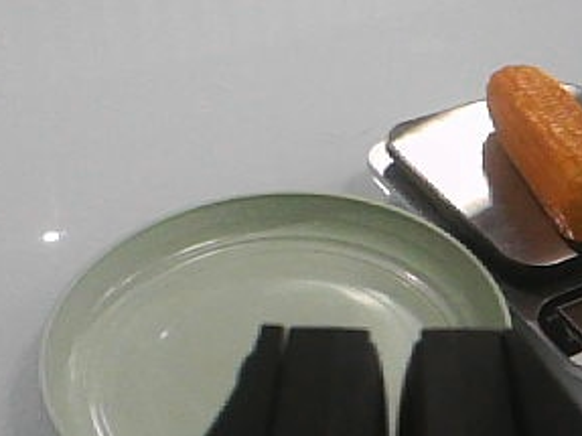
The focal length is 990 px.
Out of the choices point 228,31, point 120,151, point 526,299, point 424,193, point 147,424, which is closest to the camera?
point 147,424

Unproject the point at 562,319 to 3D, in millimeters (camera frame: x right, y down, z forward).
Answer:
(120, 45, 434)

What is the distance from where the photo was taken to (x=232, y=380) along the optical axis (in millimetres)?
436

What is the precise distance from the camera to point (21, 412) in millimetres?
438

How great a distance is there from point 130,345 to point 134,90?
0.259 m

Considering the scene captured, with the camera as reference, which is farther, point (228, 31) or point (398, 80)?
point (228, 31)

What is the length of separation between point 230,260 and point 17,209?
0.137 meters

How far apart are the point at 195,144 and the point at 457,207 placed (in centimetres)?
19.4

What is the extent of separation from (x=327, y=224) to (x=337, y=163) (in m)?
0.087

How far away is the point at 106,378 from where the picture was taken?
435 millimetres

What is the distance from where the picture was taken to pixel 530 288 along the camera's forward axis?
45.1cm

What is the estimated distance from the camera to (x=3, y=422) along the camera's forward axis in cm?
43.4

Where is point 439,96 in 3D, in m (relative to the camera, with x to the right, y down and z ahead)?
(0.098, -0.080, 0.648)

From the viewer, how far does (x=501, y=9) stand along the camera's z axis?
0.757 meters

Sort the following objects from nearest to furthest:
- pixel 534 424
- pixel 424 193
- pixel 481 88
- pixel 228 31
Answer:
pixel 534 424 < pixel 424 193 < pixel 481 88 < pixel 228 31

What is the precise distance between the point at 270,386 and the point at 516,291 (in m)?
0.365

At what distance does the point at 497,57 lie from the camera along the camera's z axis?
69.1 cm

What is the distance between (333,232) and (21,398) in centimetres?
16.4

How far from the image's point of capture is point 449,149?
52.3 cm

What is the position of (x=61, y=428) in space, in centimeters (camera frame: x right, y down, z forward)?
(-8.5, 7.9, 39.4)

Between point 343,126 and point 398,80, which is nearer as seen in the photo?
point 343,126

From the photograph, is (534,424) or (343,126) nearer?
(534,424)

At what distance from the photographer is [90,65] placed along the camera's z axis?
2.291 ft
